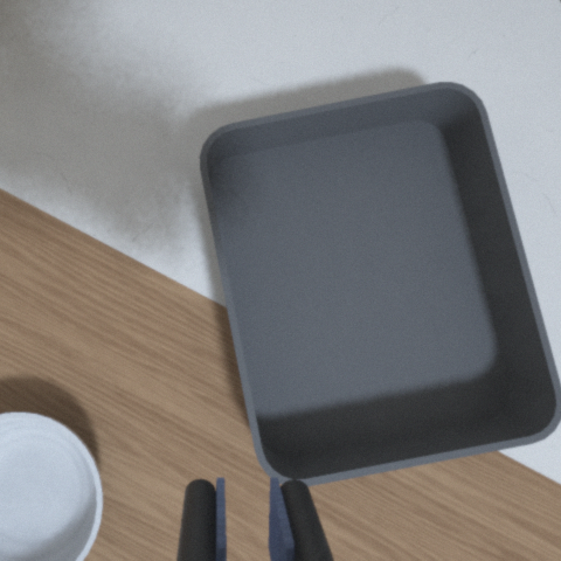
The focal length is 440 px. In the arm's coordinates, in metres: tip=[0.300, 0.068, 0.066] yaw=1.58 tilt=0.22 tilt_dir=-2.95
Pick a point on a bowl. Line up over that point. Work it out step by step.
Bowl: pixel (15, 492)
Spot straight below the gripper: (239, 410)
Error right in the picture ≈ -0.131 m
Error up in the picture ≈ -0.048 m
Picture right, in the arm's axes = (cos(yaw), sin(yaw)) = (cos(1.58), sin(1.58)) = (-0.009, 1.000)
Picture up, in the arm's axes = (-sin(yaw), cos(yaw)) = (-1.000, -0.009)
Move = error right * picture right + error up * picture up = -0.131 * (-0.009, 1.000) + (-0.048) * (-1.000, -0.009) = (0.049, -0.131) m
Target = tip + move = (0.300, 0.068) + (0.049, -0.131) = (0.349, -0.063) m
Length of the move = sqrt(0.049^2 + (-0.131)^2) = 0.140 m
Lined up already (within 0.02 m)? 0.140 >= 0.02, so no
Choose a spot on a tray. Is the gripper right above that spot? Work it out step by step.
Tray: pixel (378, 285)
Spot straight below the gripper: (239, 410)
Error right in the picture ≈ 0.084 m
Error up in the picture ≈ 0.075 m
Picture right, in the arm's axes = (cos(yaw), sin(yaw)) = (cos(1.58), sin(1.58)) = (-0.009, 1.000)
Picture up, in the arm's axes = (-sin(yaw), cos(yaw)) = (-1.000, -0.009)
Move = error right * picture right + error up * picture up = 0.084 * (-0.009, 1.000) + 0.075 * (-1.000, -0.009) = (-0.076, 0.083) m
Target = tip + move = (0.300, 0.068) + (-0.076, 0.083) = (0.224, 0.151) m
Length of the move = sqrt((-0.076)^2 + 0.083^2) = 0.113 m
Lined up (within 0.02 m)? 0.113 >= 0.02, so no
